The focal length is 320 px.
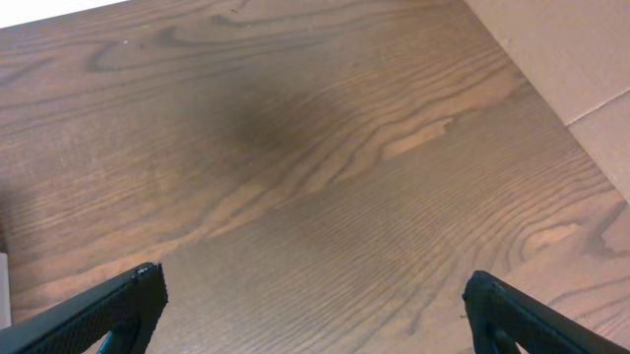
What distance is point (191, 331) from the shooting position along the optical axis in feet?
0.997

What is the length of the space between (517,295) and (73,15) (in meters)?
0.546

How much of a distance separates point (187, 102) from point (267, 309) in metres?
0.257

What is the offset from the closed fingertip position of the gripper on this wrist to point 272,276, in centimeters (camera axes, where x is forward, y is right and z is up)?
(23.6, -4.1, -7.0)

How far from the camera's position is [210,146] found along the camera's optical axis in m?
0.372

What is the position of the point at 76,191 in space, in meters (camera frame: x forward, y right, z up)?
(0.336, -0.250, -0.017)

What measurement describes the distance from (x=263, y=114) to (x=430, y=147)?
0.217m

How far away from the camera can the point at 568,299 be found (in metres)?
0.363

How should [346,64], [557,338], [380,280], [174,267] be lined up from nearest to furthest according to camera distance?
[557,338] < [174,267] < [380,280] < [346,64]

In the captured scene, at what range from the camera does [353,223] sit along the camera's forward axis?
0.361 meters

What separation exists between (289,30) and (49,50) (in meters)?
0.302

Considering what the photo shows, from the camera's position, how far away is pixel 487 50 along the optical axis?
0.484 meters

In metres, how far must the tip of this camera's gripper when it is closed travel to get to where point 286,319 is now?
0.250

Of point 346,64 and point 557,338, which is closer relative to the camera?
point 557,338

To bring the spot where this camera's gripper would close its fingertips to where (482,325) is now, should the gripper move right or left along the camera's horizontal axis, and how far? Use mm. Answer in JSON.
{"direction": "right", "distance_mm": 47}

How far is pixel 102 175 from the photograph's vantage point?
1.132ft

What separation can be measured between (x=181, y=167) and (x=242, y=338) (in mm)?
192

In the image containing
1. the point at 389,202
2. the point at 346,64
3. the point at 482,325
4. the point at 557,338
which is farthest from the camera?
the point at 346,64

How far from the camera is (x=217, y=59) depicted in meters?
0.416

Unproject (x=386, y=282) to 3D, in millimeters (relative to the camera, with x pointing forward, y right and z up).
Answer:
(343, 80, -115)

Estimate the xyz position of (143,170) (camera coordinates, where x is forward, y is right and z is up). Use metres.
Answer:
(0.352, -0.187, 0.006)

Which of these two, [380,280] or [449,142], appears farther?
[449,142]

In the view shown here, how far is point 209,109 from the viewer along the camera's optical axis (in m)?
0.389

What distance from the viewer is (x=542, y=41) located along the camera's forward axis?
17.31 inches

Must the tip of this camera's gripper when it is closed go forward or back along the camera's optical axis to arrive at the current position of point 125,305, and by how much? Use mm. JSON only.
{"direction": "back", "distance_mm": 17}

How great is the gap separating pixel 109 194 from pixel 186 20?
25.4 cm

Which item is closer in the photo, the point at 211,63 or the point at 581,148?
the point at 211,63
